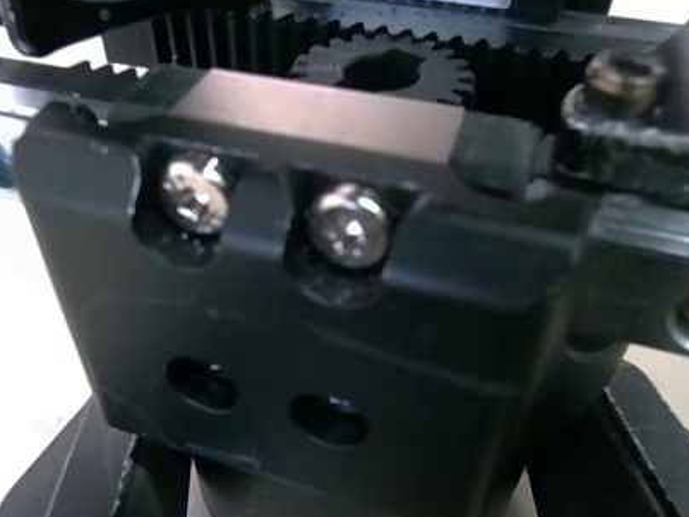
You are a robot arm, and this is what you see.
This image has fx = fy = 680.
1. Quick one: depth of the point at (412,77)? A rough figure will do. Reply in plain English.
Depth: 7 cm.
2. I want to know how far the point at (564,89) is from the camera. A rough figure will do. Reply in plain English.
7 cm from the camera.
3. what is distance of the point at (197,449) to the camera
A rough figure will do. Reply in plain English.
I'd estimate 6 cm.
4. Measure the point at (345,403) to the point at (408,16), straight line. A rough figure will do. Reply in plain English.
Looks like 4 cm.
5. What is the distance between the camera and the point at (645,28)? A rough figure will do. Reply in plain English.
Close to 7 cm.
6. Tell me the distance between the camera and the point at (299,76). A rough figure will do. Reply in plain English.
That's 6 cm.
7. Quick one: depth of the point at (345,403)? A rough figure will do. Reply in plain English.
I'd say 6 cm.
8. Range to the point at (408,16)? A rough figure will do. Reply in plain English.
It's roughly 7 cm from the lens.
